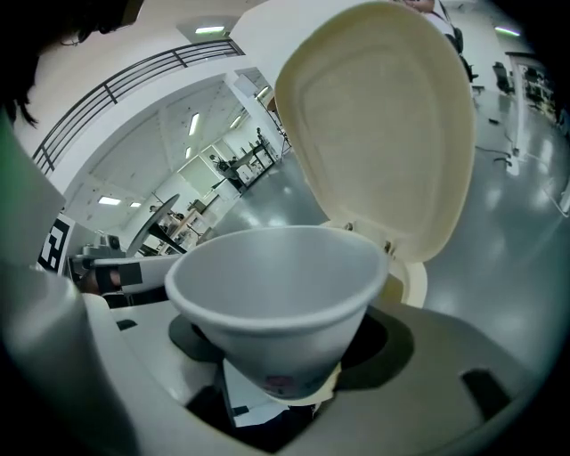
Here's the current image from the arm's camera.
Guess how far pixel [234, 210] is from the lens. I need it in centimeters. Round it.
218 centimeters.
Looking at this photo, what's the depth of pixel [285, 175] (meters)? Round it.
1.91 meters.
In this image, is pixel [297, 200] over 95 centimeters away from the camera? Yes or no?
Yes.
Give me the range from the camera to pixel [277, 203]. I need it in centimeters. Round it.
142 centimeters.
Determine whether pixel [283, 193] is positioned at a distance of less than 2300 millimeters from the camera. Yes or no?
Yes.
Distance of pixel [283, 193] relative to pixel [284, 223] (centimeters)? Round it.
53 centimeters.
